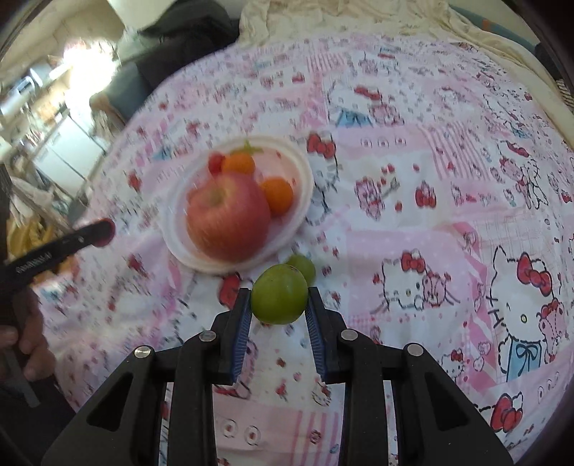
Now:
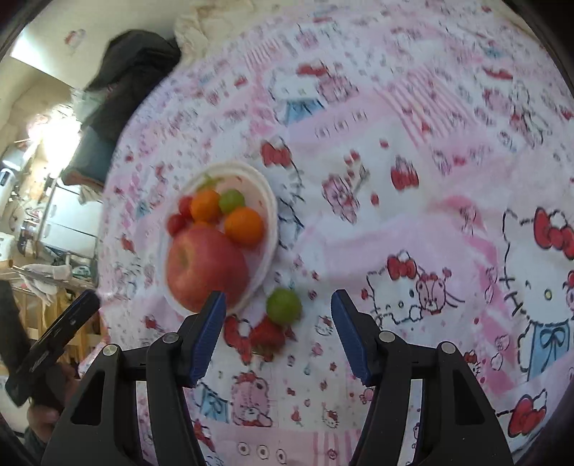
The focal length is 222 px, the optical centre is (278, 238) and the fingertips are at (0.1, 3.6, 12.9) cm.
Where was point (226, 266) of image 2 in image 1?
[258, 219]
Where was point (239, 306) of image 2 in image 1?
[245, 265]
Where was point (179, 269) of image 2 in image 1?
[207, 206]
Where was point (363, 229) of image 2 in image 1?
[384, 227]
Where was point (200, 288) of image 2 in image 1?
[229, 226]
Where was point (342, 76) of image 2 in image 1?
[392, 107]
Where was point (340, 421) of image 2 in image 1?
[333, 399]
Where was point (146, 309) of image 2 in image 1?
[134, 249]
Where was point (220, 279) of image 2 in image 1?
[251, 226]
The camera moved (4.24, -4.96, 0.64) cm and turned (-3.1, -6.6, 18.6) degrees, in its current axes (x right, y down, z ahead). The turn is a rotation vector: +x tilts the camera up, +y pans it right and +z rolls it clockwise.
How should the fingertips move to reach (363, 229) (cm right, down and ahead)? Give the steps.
Same point in image 1: (384, 227)
Lens distortion: too large to triangulate
Depth ≈ 17.5 cm
Right of the camera ≈ 7.2 cm
Down from the camera ≈ -0.7 cm
Offset = (right, down, depth) − fingertips = (7.2, -0.7, 17.5) − (0.1, 3.6, 12.9) = (7.1, -4.3, 4.6) cm
Between the fingers? no
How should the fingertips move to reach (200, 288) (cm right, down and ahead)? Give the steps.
Same point in image 1: (229, 226)
Lens distortion: small
Without the rotation = (229, 226) rotated by (3.1, 6.6, -18.6) degrees = (252, 226)
Shift in y = 226 − 288 = -62 px
Pixels from centre = 226 − 238 = -12 px
Depth = (focal length × move down − pixels from centre × move ahead) ÷ shift = (222 × (-4.96) − (-12) × 0.64) ÷ (-62) = (-1101.12 − (-7.68)) ÷ (-62) = -1093.44 ÷ (-62) = 17.6 cm
Right of the camera ≈ -6.6 cm
Down from the camera ≈ 4.2 cm
Offset = (right, down, depth) − fingertips = (-6.6, 4.2, 17.6) − (0.1, 3.6, 12.9) = (-6.7, 0.6, 4.7) cm
Between the fingers? no
